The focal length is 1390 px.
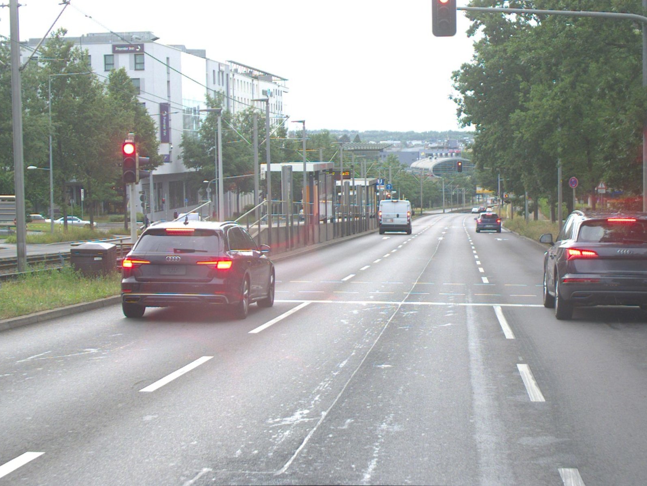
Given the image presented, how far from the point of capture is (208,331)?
18.2 metres

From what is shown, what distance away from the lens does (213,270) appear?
761 inches

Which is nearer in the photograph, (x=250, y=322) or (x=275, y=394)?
(x=275, y=394)

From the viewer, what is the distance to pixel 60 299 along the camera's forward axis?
2124cm

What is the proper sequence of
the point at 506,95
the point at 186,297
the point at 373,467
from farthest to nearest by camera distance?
the point at 506,95
the point at 186,297
the point at 373,467

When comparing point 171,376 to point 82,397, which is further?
point 171,376

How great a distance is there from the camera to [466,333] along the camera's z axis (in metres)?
18.4

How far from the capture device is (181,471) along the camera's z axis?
8.28 metres

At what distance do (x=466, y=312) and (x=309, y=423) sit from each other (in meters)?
12.5

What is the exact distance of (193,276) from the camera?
1931 cm

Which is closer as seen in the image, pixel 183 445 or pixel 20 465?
pixel 20 465

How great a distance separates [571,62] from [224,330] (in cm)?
1832

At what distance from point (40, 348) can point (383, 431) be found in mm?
6782

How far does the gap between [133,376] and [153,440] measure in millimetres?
3683

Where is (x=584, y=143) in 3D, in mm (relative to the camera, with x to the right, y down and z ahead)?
(12716, -4786, 67427)

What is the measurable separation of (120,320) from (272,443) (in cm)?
1057

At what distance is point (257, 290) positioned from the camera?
63.8 ft

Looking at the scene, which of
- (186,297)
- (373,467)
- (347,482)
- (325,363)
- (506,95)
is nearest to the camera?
(347,482)

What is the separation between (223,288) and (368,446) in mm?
10230

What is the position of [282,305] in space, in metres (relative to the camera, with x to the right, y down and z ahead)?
(-0.67, 1.03, 22.99)

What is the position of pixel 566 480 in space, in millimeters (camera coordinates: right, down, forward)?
(1434, 1390, 8179)

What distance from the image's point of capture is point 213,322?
19.8 metres

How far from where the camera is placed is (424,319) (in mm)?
20686
